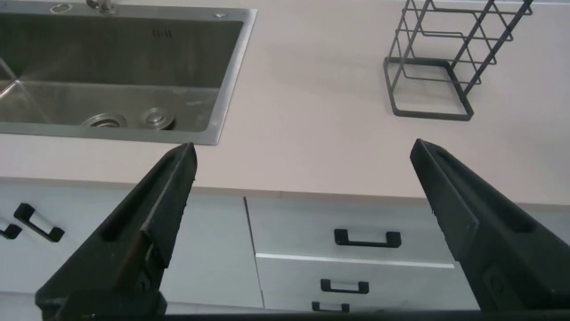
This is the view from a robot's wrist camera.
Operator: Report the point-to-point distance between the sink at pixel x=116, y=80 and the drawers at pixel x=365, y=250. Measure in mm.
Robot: About 739mm apart.
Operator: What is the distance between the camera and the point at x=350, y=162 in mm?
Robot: The point at x=350, y=162 sits about 390mm away.
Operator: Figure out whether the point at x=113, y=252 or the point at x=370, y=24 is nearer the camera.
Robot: I'd say the point at x=113, y=252.
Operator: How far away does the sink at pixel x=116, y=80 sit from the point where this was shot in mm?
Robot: Somewhere near 761mm.
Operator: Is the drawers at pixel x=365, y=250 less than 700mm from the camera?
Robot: Yes
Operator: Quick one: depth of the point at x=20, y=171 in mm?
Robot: 371mm from the camera.
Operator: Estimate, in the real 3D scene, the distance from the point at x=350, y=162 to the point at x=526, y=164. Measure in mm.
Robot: Straight line: 251mm.
